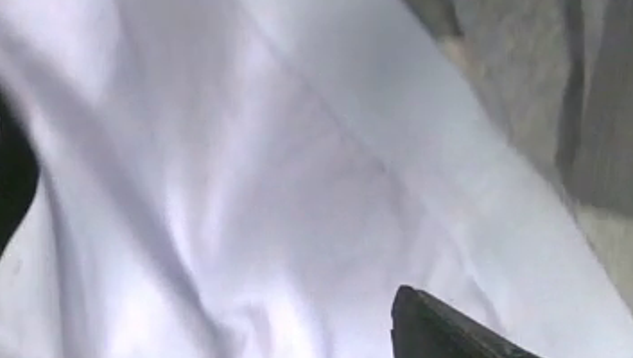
**Question:** Is the gap between the camera and the point at (321, 292) smaller than 0.42 m? True or false?
**Answer:** true

**Question:** What depth does the camera see the point at (286, 260) at? (in meters) A rough figure will do. Leave out the unit.
**Answer:** 0.22

**Question:** Tell me the distance from the viewpoint to the point at (617, 74). (in meters) A rough figure will do. Leave out the unit.
**Answer:** 0.20

